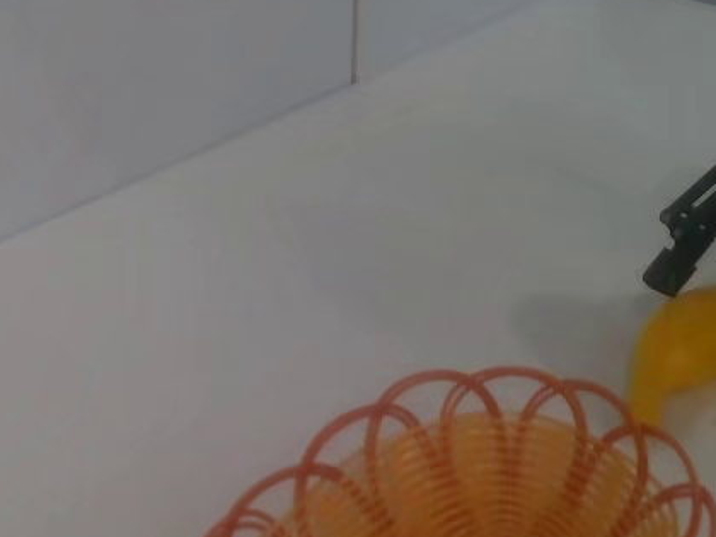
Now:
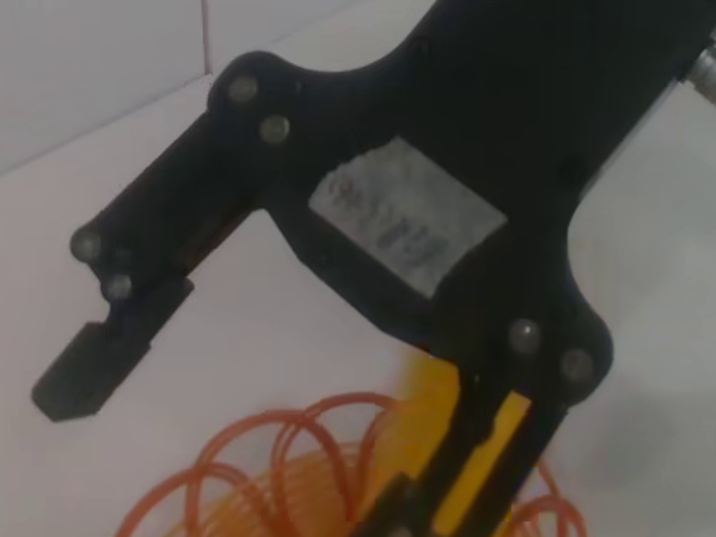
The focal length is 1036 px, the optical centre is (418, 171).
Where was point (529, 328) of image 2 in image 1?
moved
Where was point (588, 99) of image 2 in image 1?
moved
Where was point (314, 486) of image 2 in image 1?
[475, 442]
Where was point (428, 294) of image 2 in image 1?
moved
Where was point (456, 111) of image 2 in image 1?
moved
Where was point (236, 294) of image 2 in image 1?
[396, 275]
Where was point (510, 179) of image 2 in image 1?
moved
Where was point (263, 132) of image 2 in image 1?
moved
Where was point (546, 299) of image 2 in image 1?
moved
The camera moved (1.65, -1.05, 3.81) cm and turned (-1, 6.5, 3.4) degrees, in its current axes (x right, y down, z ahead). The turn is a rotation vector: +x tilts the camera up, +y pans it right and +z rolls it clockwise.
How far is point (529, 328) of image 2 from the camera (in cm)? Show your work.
Same point in image 1: it moved, so can't triangulate
Depth by eye ~ 18.2 cm
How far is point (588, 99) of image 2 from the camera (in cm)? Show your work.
Same point in image 1: it moved, so can't triangulate
Depth by eye ~ 18.7 cm
